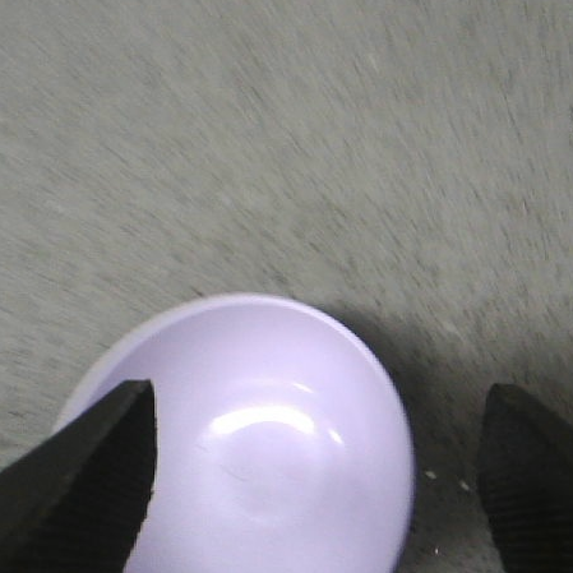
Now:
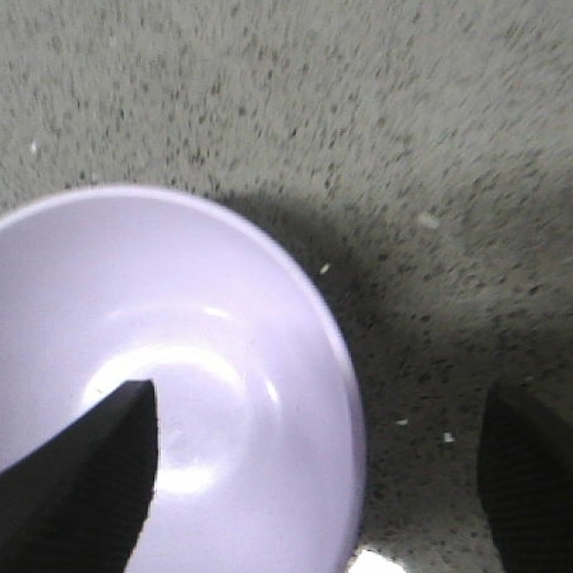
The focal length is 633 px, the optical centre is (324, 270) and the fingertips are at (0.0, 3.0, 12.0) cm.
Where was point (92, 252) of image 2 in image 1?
[219, 342]
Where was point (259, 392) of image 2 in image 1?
[330, 449]
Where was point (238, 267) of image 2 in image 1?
[321, 353]
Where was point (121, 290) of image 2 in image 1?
[234, 370]
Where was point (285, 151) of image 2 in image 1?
[347, 276]
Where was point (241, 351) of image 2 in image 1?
[319, 417]
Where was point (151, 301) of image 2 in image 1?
[254, 379]
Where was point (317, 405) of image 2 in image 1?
[375, 459]
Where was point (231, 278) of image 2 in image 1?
[315, 362]
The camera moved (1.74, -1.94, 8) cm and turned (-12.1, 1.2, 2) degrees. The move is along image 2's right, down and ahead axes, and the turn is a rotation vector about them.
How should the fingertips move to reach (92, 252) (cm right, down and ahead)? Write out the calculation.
Same point in image 1: (219, 342)
Lens distortion: small
Corrected for the turn = (219, 342) rotated by (12.1, -1.2, -2) degrees = (206, 212)
Shift in x = 206 - 92 = 114 px
Pixels from centre = 206 - 324 = -118 px
Depth = (focal length * move right - pixels from centre * move ahead) / shift = (633 * 1.74 - (-118) * 8) / 114 = (1101.42 - (-944)) / 114 = 2045.42 / 114 = 17.9 cm
Right of the camera = (x - centre x) * depth / focal length = (92 - 324) * 17.9 / 633 = -6.6 cm
Down from the camera = (y - centre y) * depth / focal length = (252 - 270) * 17.9 / 633 = -0.5 cm
Offset = (right, down, depth) - fingertips = (-6.6, -0.5, 17.9) - (0.0, 3.0, 12.0) = (-6.6, -3.5, 5.9) cm
Would the fingertips close on that exact spot? no
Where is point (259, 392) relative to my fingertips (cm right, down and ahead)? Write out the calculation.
Same point in image 1: (330, 449)
Lens distortion: small
Corrected for the turn = (330, 449) rotated by (12.1, -1.2, -2) degrees = (320, 311)
Shift in y = 311 - 392 = -81 px
Pixels from centre = 311 - 270 = 41 px
Depth = (focal length * move down - pixels from centre * move ahead) / shift = (633 * (-1.94) - 41 * 8) / (-81) = (-1228.02 - 328) / (-81) = -1556.02 / (-81) = 19.2 cm
Right of the camera = (x - centre x) * depth / focal length = (259 - 324) * 19.2 / 633 = -2.0 cm
Down from the camera = (y - centre y) * depth / focal length = (392 - 270) * 19.2 / 633 = 3.7 cm
Offset = (right, down, depth) - fingertips = (-2.0, 3.7, 19.2) - (0.0, 3.0, 12.0) = (-2.0, 0.7, 7.2) cm
Would the fingertips close on that exact spot? no
